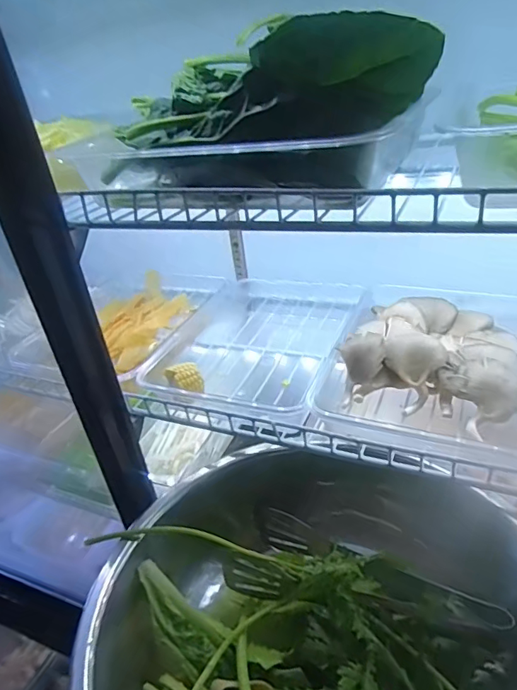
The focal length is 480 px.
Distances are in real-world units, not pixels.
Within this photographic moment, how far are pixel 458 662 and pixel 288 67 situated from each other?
0.49 metres

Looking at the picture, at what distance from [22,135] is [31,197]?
0.05m

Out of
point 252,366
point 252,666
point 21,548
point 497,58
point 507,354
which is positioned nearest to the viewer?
point 252,666

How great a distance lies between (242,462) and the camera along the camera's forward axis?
1.681 feet

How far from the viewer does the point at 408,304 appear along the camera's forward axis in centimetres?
56.0

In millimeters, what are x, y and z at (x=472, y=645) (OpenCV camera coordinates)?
(175, 246, 393)

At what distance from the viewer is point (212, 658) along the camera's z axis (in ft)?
1.26

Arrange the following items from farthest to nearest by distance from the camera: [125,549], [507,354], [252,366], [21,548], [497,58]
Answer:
1. [21,548]
2. [497,58]
3. [252,366]
4. [507,354]
5. [125,549]

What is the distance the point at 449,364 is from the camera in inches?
19.25

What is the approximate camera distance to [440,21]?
2.333 ft

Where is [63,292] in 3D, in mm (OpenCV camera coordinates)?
(-183, -49, 453)

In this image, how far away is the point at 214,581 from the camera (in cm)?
46.8

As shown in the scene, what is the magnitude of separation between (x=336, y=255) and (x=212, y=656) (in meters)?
0.59

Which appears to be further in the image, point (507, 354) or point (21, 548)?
point (21, 548)

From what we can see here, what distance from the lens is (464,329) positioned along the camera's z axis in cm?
54.0

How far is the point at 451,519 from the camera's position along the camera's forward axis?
2.261 feet

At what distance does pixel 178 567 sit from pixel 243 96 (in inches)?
16.80

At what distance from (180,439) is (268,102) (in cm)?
56.3

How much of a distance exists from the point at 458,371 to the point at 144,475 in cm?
38.9

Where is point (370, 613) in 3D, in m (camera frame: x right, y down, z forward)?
(0.091, 0.218, 0.390)

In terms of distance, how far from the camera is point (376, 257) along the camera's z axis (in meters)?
0.79

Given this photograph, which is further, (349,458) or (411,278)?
(411,278)

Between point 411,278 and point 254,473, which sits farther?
point 411,278
